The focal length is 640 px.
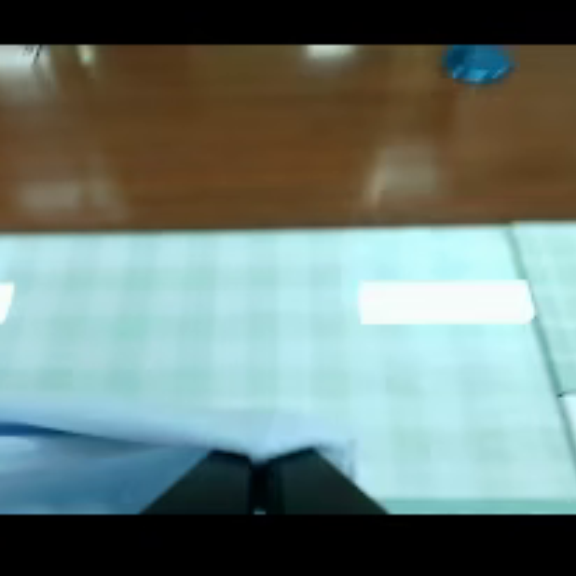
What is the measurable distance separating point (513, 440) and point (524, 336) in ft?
0.446

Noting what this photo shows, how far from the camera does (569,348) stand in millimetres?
738

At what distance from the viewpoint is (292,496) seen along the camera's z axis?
0.148 meters

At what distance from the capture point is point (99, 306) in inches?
30.96

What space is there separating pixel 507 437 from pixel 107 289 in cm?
49.8

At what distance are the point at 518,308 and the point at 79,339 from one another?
524 millimetres

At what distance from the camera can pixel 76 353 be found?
742 millimetres

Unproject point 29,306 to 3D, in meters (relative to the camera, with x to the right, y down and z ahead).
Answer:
(-0.324, 0.023, 0.787)

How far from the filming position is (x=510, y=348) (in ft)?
2.427

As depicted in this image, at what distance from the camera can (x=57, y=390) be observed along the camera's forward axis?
712 millimetres

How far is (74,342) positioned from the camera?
753 mm

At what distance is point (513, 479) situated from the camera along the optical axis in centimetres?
64.0

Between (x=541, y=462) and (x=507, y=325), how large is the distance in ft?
0.557

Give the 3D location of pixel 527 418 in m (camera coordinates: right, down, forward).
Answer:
(0.251, 0.137, 0.683)

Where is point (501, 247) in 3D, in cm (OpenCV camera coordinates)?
(27.2, -5.1, 83.6)

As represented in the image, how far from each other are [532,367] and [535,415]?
0.060m

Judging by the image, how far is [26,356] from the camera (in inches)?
29.17

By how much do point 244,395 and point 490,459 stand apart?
263mm
